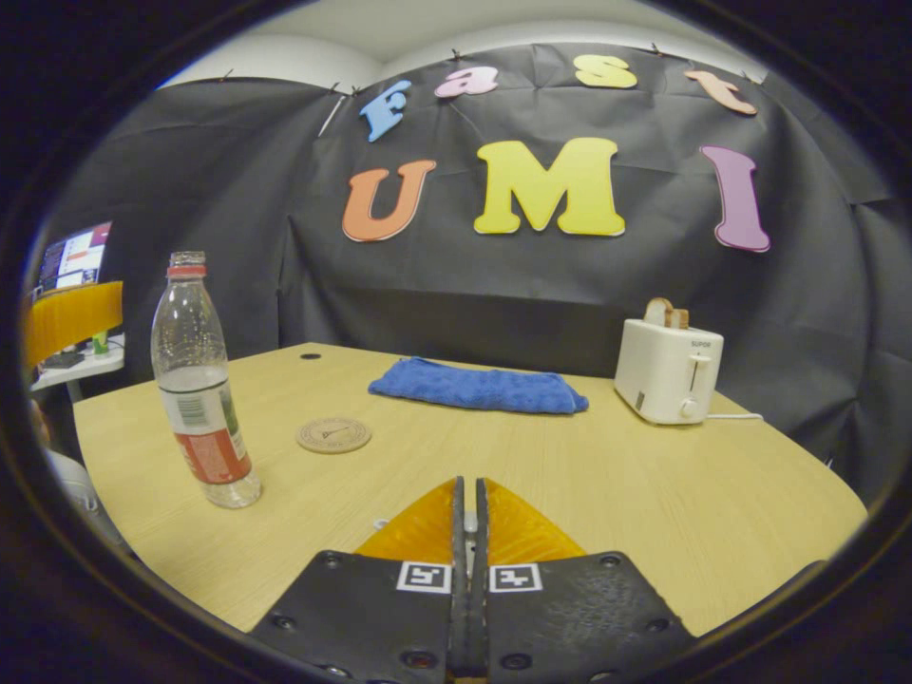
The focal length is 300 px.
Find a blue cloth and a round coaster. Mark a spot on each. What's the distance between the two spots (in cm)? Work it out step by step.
Blue cloth: at (499, 390), depth ≈ 48.4 cm
Round coaster: at (331, 435), depth ≈ 31.5 cm
Gap across the image ≈ 21.2 cm
Depth gap = 48.4 − 31.5 = 16.9 cm
Total distance = √(gap across the image² + depth gap²) = √(21.2² + 16.9²) = 27.1 cm
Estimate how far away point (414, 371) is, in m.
0.544
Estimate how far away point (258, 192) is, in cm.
74.8
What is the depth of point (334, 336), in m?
0.890
